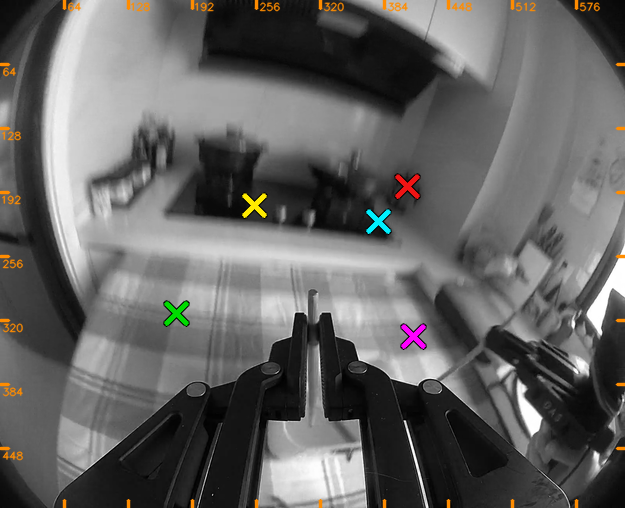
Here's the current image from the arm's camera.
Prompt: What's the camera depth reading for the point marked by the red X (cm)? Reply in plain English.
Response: Approximately 105.2 cm.

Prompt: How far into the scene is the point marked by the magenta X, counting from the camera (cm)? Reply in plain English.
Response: The camera is 53.1 cm from the point marked by the magenta X.

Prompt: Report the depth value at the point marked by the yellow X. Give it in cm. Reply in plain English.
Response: About 72.8 cm.

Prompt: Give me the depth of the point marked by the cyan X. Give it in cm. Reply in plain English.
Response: I'd say 91.6 cm.

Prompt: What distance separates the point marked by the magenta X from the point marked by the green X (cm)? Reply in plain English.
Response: My estimate is 53.1 cm.

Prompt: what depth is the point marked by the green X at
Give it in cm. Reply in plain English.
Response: The depth is 40.4 cm.

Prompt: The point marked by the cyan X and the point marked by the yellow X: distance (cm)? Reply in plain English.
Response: Around 47.9 cm.

